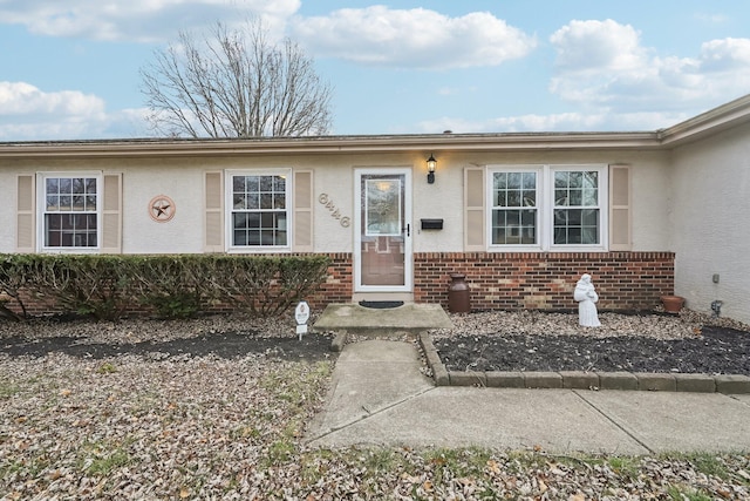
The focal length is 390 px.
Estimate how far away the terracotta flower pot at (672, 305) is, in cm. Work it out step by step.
Edge pixels: (660, 300), (685, 300)
True size ≈ 37.3 cm
Size in the image = 685 - 660 = 25 px
Depth = focal length * true size / size in the image = 390 * 37.3 / 25 = 581.9 cm
